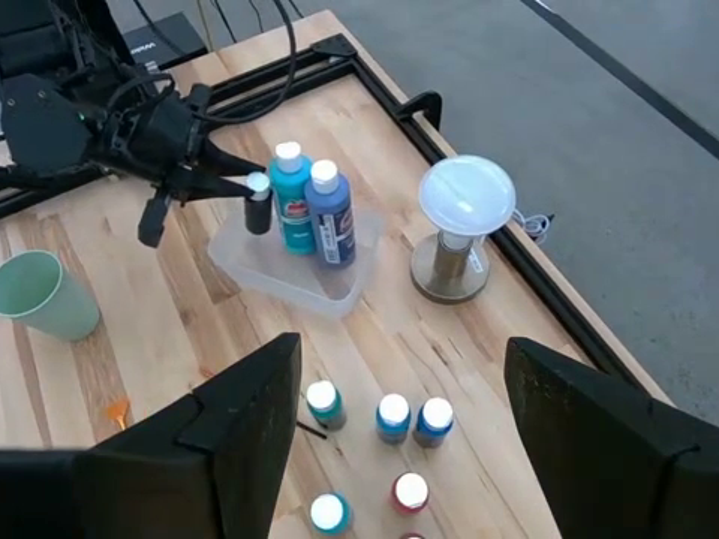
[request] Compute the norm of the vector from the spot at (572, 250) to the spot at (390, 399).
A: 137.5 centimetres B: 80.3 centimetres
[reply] A
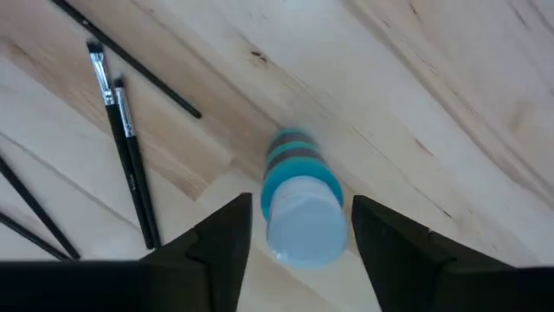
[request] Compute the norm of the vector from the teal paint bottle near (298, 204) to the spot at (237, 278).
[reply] 2.9 centimetres
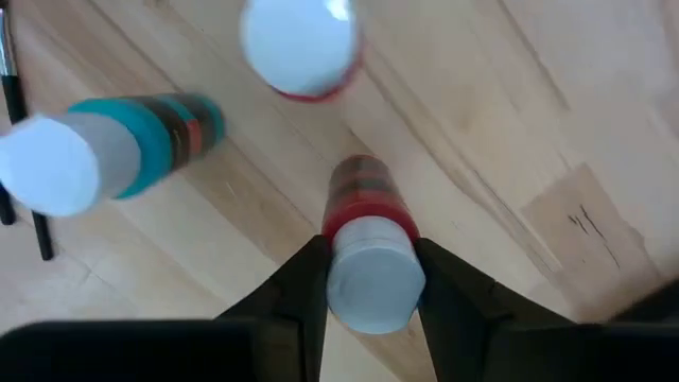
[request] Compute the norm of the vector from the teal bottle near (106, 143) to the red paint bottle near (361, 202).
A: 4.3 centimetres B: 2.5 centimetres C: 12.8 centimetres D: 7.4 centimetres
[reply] D
